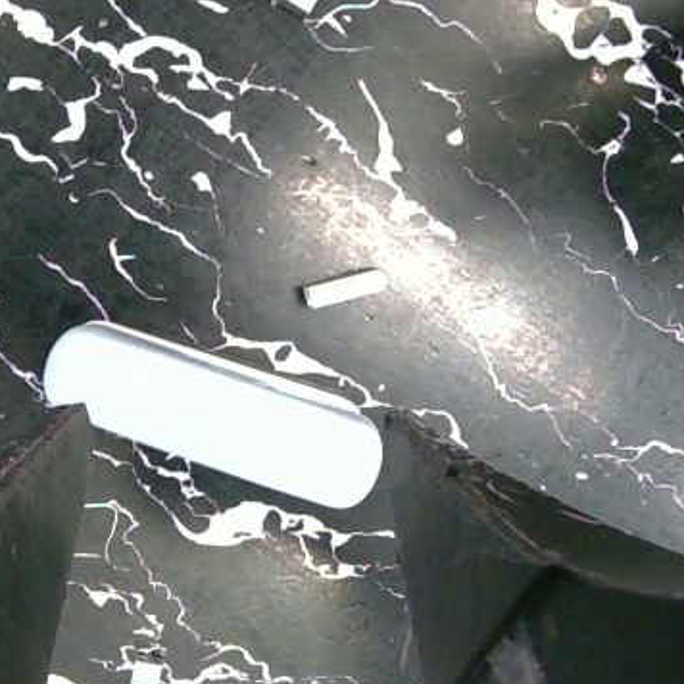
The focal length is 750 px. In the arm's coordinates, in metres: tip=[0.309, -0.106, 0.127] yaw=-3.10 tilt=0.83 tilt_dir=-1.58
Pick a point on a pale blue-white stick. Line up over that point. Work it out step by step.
Pale blue-white stick: at (214, 412)
Spot straight below the gripper: (222, 386)
Error right in the picture ≈ -0.002 m
Error up in the picture ≈ -0.008 m
Picture right, in the arm's axes = (cos(yaw), sin(yaw)) = (cos(-3.10), sin(-3.10)) = (-0.999, -0.042)
Picture up, in the arm's axes = (-sin(yaw), cos(yaw)) = (0.042, -0.999)
Move = error right × picture right + error up × picture up = -0.002 × (-0.999, -0.042) + (-0.008) × (0.042, -0.999) = (0.002, 0.008) m
Target = tip + move = (0.309, -0.106) + (0.002, 0.008) = (0.311, -0.098) m
Length of the move = √(0.002² + 0.008²) = 0.008 m
Lined up before the move (within 0.02 m)? 0.008 < 0.02, so yes
